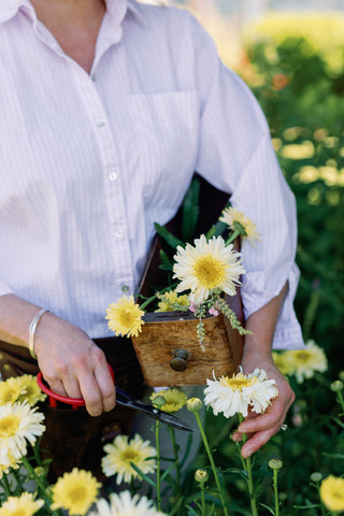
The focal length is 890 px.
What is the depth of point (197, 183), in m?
1.35
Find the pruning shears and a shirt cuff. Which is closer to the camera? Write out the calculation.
Pruning shears: pixel (119, 400), depth ≈ 115.4 cm
Shirt cuff: pixel (287, 310), depth ≈ 132.5 cm
Compare the depths: 115.4 < 132.5
Closer: pruning shears
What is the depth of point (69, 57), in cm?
124.4
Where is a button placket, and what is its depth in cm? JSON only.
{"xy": [109, 177], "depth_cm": 124.4}
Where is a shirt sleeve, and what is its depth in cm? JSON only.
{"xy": [248, 186], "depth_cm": 130.6}
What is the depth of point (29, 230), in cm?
123.6
